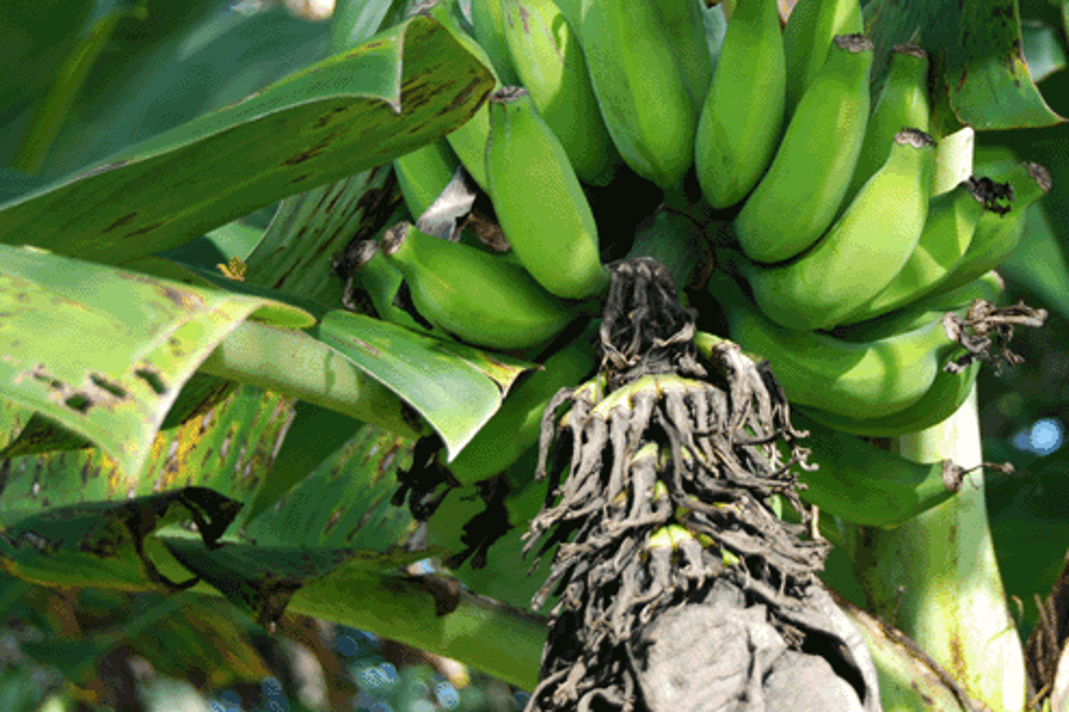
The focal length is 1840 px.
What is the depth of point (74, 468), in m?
1.195
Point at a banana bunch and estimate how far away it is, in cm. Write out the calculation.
Pixel: (719, 159)
Edges: (414, 9), (1031, 321)
Size in pixels = √((1031 - 414)² + (321 - 9)²) = 691 px
Physical size ≈ 33.9 cm
Distance from the camera = focal length · physical size / size in pixels = 1840 · 33.9 / 691 = 90.3 cm
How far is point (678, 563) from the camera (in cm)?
75.9
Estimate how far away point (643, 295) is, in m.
0.816
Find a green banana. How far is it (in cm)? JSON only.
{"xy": [635, 66], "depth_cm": 89.4}
